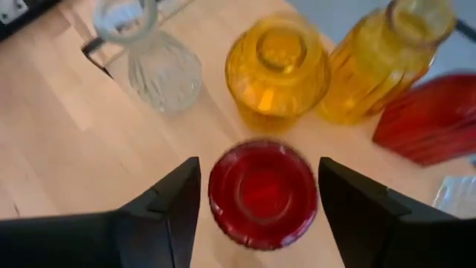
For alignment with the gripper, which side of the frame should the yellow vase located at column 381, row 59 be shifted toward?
left
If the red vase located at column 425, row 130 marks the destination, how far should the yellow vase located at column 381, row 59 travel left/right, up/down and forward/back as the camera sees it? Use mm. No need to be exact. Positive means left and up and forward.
[-43, -43, 19]
